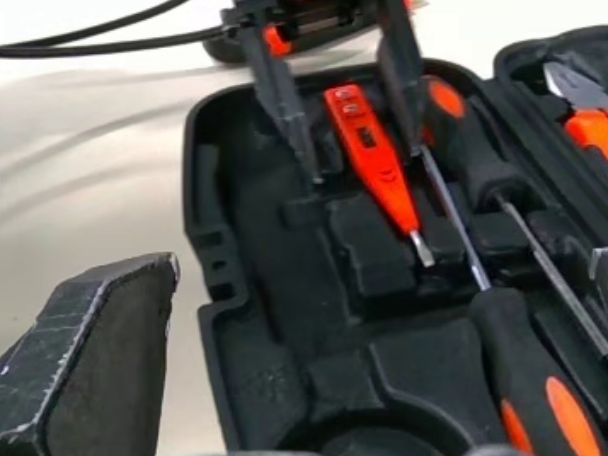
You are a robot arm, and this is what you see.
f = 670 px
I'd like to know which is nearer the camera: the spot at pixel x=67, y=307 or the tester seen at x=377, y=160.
The spot at pixel x=67, y=307.
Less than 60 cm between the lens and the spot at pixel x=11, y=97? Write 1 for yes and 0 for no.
1
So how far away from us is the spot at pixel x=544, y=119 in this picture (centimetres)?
Approximately 28.4 cm.
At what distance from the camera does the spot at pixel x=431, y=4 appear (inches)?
Approximately 17.8 in.
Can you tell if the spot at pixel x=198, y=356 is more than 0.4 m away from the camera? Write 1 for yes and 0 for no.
0
